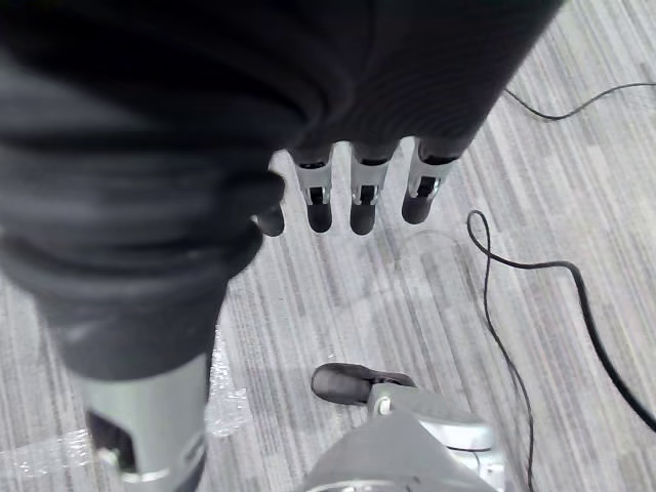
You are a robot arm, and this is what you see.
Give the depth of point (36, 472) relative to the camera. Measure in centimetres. About 59.1 centimetres.
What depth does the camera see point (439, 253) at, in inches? The camera is 26.7 inches from point (439, 253).
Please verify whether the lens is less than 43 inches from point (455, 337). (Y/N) Y
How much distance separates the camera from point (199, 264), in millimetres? Its depth is about 59 millimetres.
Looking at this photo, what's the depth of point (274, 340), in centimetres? That's 64.2 centimetres.
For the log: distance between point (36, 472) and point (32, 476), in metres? The distance is about 0.009 metres.
